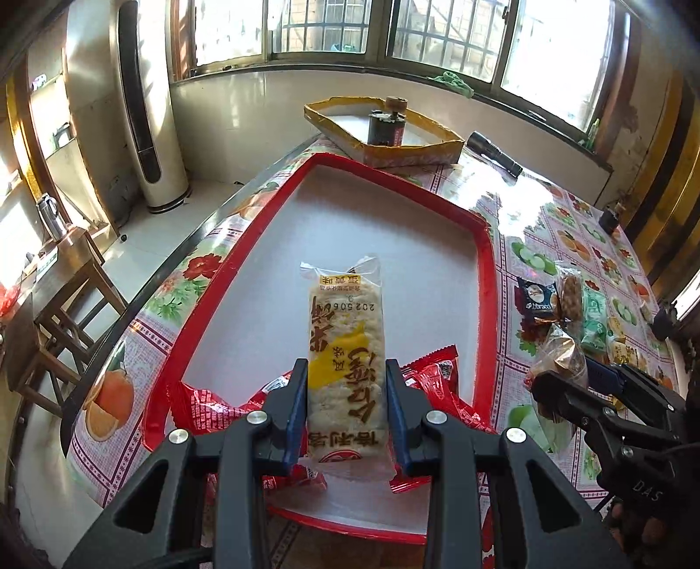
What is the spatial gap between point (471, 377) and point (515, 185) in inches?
19.42

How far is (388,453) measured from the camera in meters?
0.09

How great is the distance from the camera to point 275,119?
4.084 ft

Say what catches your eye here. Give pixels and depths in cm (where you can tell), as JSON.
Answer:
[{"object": "red tray", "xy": [484, 271], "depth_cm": 23.4}, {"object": "dark can", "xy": [387, 127], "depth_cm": 34.7}, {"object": "long rice cracker packet", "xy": [345, 345], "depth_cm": 10.7}, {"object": "wooden stool", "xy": [69, 315]}, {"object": "yellow cardboard box", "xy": [411, 151], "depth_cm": 32.1}, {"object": "tall air conditioner", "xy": [139, 109]}]

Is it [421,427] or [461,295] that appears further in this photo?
[461,295]

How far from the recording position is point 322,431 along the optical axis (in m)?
0.09

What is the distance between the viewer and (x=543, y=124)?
2.667ft

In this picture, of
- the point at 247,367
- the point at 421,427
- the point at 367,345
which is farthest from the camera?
the point at 247,367

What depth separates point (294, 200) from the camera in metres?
0.23

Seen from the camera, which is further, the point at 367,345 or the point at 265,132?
the point at 265,132

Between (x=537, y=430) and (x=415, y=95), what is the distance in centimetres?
131.4

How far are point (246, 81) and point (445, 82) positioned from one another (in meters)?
1.05

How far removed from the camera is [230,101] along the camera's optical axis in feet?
3.88

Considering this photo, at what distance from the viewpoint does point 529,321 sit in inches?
9.54

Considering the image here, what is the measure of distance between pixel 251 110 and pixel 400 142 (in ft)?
4.42

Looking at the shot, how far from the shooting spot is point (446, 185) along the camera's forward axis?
13.38 inches

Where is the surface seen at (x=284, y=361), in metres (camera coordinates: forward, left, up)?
(0.170, 0.041, -0.043)

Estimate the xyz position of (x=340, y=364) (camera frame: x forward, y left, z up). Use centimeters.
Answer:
(10.4, 0.2, -2.7)
